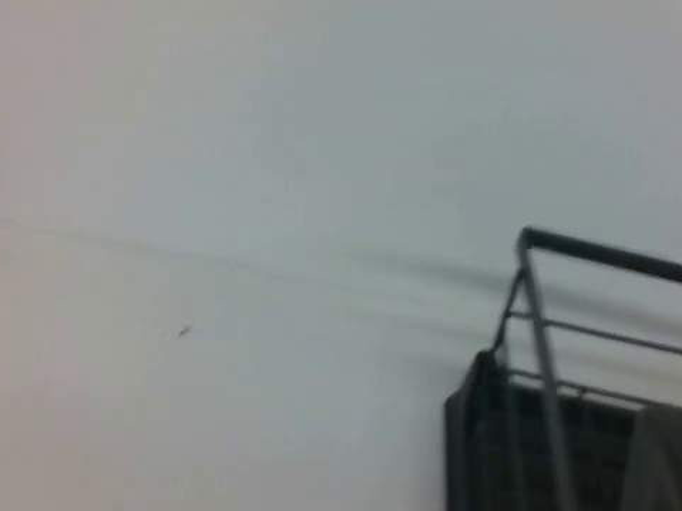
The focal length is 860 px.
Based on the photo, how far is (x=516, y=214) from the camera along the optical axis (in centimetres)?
58.1

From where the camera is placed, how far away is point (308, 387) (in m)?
0.523

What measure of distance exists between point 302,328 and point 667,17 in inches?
11.45

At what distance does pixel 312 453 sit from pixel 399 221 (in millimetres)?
180

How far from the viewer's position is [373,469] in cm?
48.1

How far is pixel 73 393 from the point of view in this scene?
0.482 m

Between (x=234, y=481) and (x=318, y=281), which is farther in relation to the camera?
(x=318, y=281)

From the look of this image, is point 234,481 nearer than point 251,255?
Yes

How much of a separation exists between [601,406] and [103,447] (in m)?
0.310

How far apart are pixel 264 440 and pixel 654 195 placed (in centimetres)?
30.1

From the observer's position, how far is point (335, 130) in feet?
1.802

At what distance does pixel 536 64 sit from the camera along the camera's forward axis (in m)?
0.518

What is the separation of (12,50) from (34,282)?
14.1 cm

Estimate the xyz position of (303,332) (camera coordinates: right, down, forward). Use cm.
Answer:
(-2.4, 5.0, 56.3)

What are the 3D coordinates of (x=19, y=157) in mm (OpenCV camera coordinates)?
(-207, -63, 570)

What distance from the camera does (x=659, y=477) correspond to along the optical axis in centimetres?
9.5

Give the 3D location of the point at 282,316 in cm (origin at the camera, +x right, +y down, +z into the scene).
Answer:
(-3.9, 4.1, 57.3)

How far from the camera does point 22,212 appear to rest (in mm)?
595

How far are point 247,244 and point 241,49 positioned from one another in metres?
0.143

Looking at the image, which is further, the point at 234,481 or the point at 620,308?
the point at 620,308

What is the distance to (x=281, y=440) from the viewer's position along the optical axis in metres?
0.484
